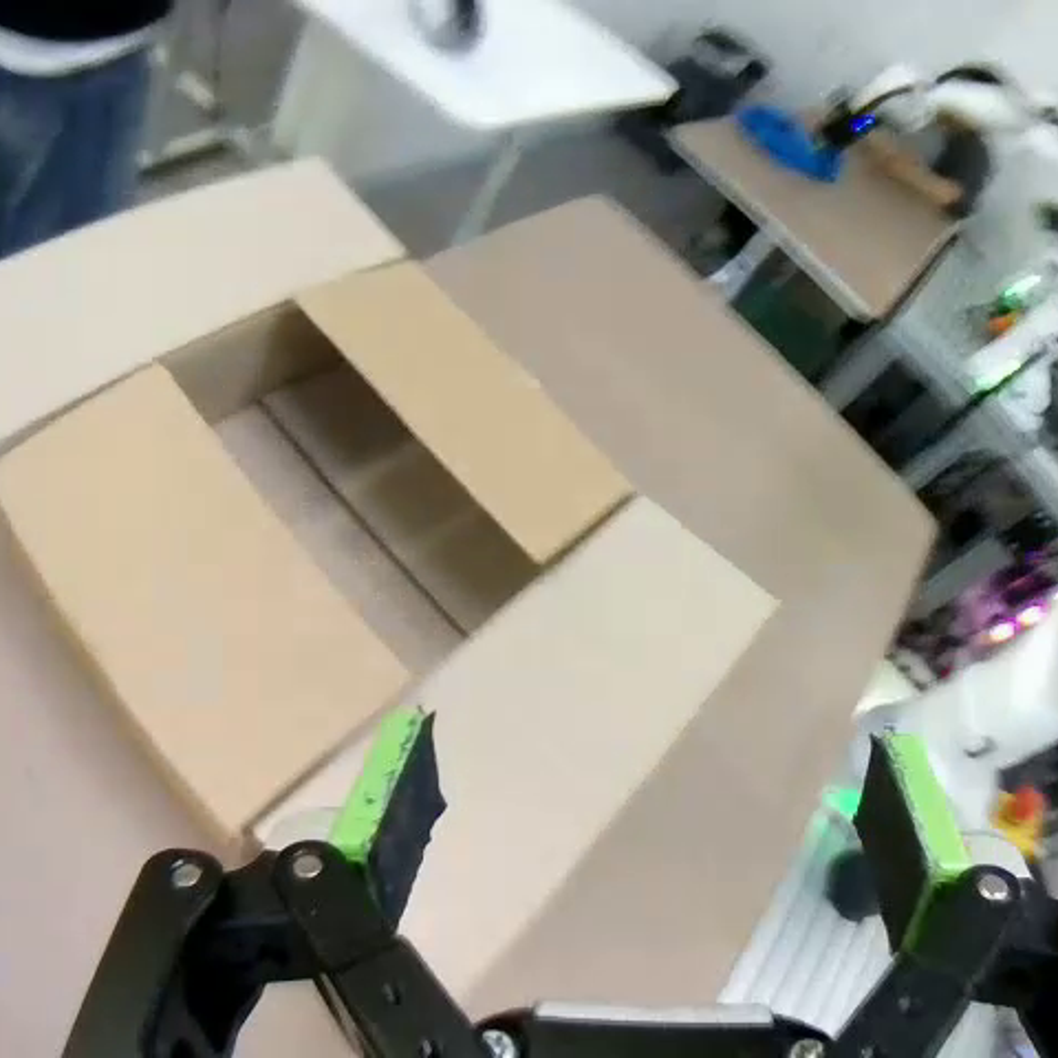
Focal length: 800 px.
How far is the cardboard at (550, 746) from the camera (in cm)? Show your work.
Actual span: about 12.5 cm
Edge pixels: (445, 665), (625, 804)
Apparent span = sqrt((625 - 445)^2 + (804 - 665)^2) = 227 px
Depth = focal length * actual span / apparent span = 800 * 12.5 / 227 = 44.1 cm
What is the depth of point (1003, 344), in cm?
154.9
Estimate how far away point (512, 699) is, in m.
0.432
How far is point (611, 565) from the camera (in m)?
0.515
